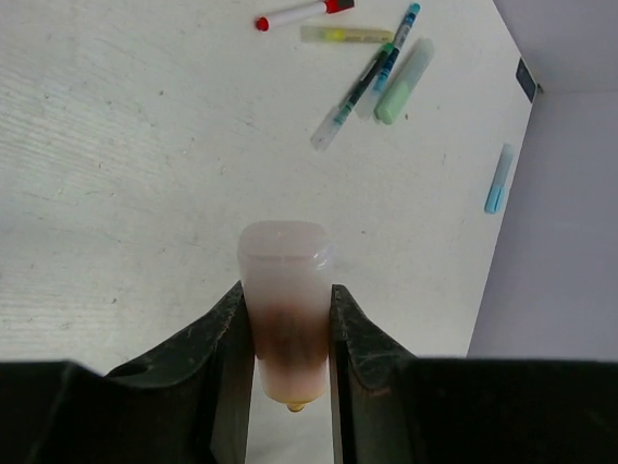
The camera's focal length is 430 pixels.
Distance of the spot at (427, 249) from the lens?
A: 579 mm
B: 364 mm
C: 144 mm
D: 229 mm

A: 579 mm

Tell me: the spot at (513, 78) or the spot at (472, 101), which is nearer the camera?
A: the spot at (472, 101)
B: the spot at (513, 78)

A: the spot at (472, 101)

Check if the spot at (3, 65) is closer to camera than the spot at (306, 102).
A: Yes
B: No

A: Yes

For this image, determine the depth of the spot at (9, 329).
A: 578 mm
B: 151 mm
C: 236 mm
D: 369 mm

C: 236 mm

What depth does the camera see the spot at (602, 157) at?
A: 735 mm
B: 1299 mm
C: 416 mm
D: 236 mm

A: 735 mm

